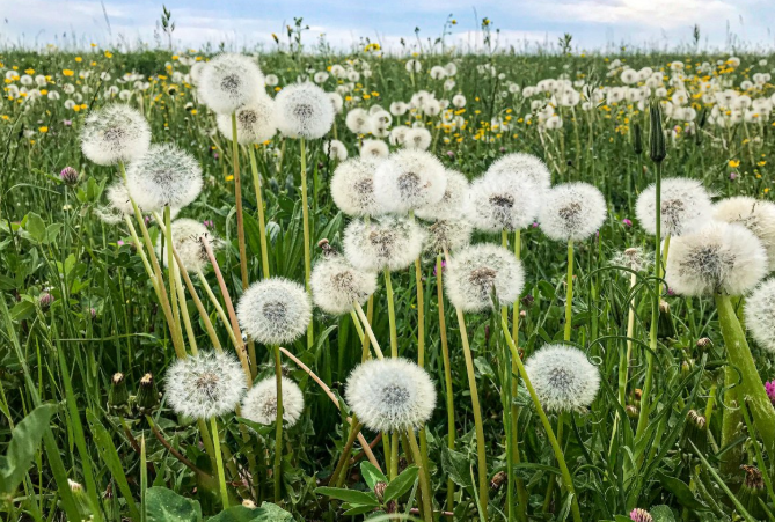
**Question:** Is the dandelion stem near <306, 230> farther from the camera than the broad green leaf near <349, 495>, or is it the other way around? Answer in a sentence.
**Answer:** The farther one is the dandelion stem.

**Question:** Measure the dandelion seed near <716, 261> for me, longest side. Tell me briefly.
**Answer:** Probably 2.2 in.

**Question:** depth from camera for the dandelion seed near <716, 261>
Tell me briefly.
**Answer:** 21.6 in, roughly.

